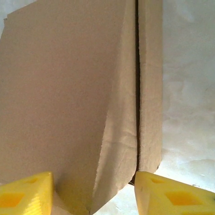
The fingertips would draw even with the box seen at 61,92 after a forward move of 0.042 meters.
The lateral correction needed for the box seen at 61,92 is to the left.
